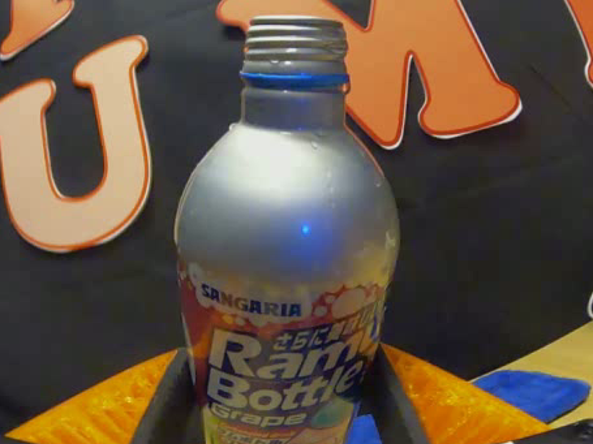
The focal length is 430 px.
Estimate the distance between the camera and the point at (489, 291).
0.497m.
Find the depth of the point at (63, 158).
0.507m.
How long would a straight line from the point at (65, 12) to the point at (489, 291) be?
0.845m.
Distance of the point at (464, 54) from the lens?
0.473m.
